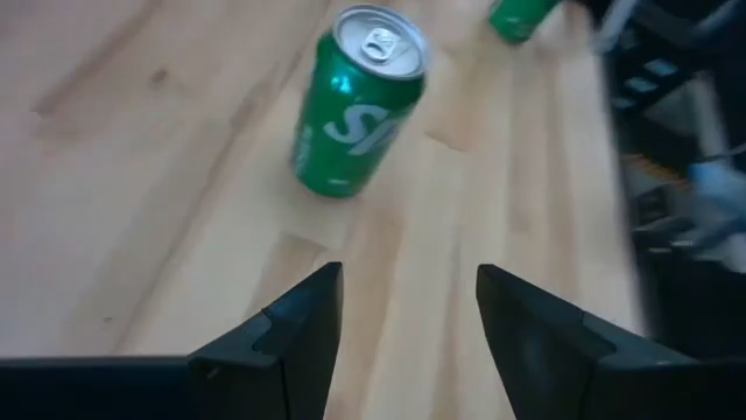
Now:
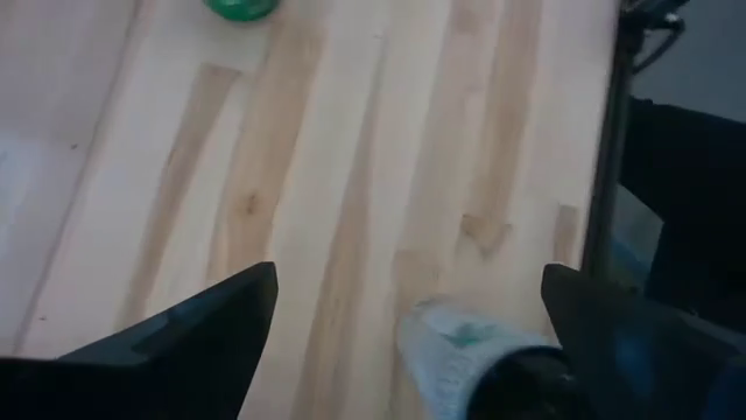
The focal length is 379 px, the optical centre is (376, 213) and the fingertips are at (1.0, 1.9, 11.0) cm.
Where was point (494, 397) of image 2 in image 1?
out of view
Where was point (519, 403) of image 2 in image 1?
out of view
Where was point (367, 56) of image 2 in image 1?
[443, 245]
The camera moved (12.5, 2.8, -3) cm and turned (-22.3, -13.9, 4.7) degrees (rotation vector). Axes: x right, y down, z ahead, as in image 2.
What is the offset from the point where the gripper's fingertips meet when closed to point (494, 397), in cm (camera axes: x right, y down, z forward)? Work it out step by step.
Same point in image 1: out of view, so can't triangulate
Estimated depth ≈ 12.6 cm
Right of the camera = (x − centre x) × depth ÷ focal length = (494 − 376) × 12.6 ÷ 379 = 3.9 cm
Down from the camera = (y − centre y) × depth ÷ focal length = (397 − 213) × 12.6 ÷ 379 = 6.1 cm
Offset = (right, down, depth) − fingertips = (3.9, 6.1, 12.6) − (1.0, 1.9, 11.0) = (2.9, 4.2, 1.6) cm
Is that point where the fingertips would close? no
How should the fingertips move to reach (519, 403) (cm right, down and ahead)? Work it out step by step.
Same point in image 1: out of view, so can't triangulate
Estimated depth ≈ 12.4 cm
Right of the camera = (x − centre x) × depth ÷ focal length = (519 − 376) × 12.4 ÷ 379 = 4.7 cm
Down from the camera = (y − centre y) × depth ÷ focal length = (403 − 213) × 12.4 ÷ 379 = 6.2 cm
Offset = (right, down, depth) − fingertips = (4.7, 6.2, 12.4) − (1.0, 1.9, 11.0) = (3.7, 4.3, 1.4) cm
Is that point where the fingertips would close? no
